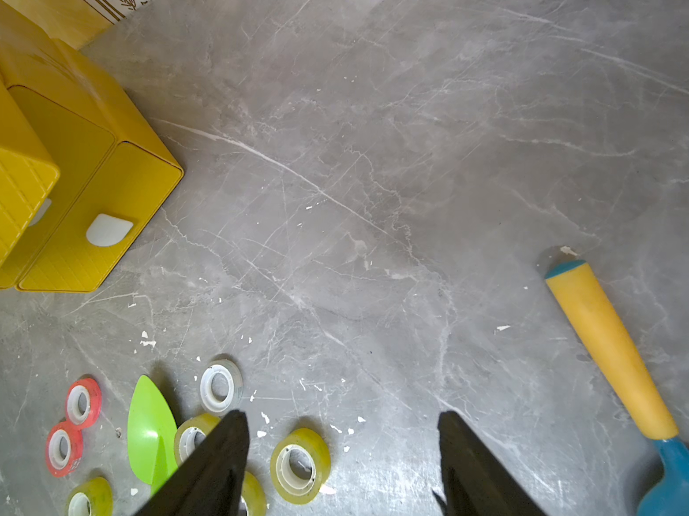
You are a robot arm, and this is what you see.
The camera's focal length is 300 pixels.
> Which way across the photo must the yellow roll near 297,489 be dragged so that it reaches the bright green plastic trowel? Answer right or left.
left
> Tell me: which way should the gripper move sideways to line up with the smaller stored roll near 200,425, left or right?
left
